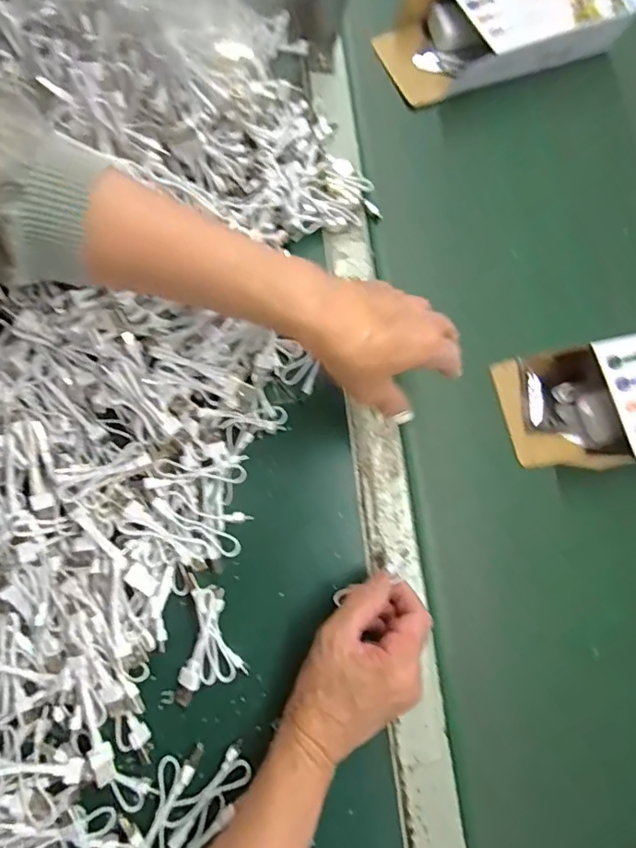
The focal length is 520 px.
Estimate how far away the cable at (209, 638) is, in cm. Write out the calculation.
Opposite edges: (193, 576), (183, 705)
Real size ≈ 9.3 cm
Apparent size = √((193 − 183)² + (705 − 576)²) = 129 px
Depth = focal length × real size ÷ apparent size = 520 × 9.3 ÷ 129 = 37.5 cm
